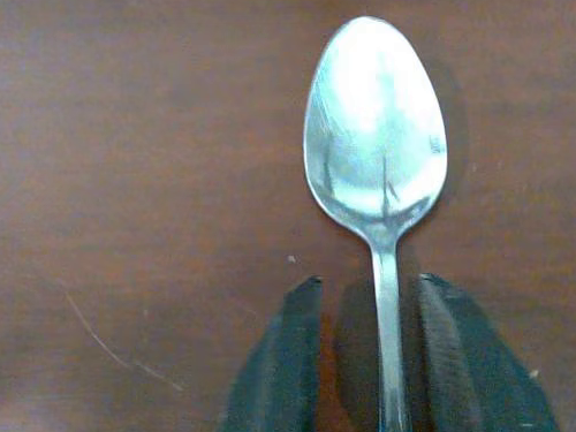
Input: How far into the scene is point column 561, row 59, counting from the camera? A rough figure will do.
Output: Approximately 13 centimeters.
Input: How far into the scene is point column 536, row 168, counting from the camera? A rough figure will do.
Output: Approximately 12 centimeters.
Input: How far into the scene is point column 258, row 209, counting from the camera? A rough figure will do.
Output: Approximately 13 centimeters.
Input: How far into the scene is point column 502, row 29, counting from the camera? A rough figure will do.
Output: Approximately 14 centimeters.
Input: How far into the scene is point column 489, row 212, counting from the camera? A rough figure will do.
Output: Approximately 12 centimeters.
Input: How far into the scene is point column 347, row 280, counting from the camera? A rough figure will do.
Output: Approximately 11 centimeters.
